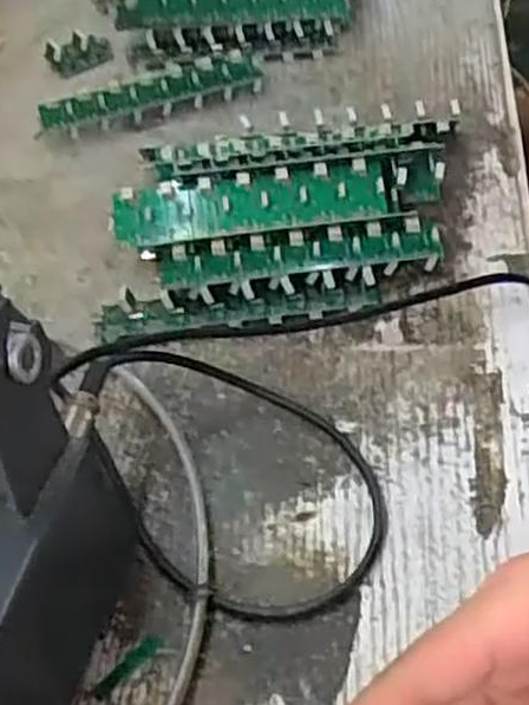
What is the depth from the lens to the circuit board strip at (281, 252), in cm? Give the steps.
Opposite edges: (157, 270), (441, 236)
Physical size across the view ≈ 14.4 cm
Apparent size = √((441 − 157)² + (270 − 236)²) = 286 px
Focal length ≈ 860 px
Distance from the camera = focal length × physical size / apparent size = 860 × 14.4 / 286 = 43.3 cm
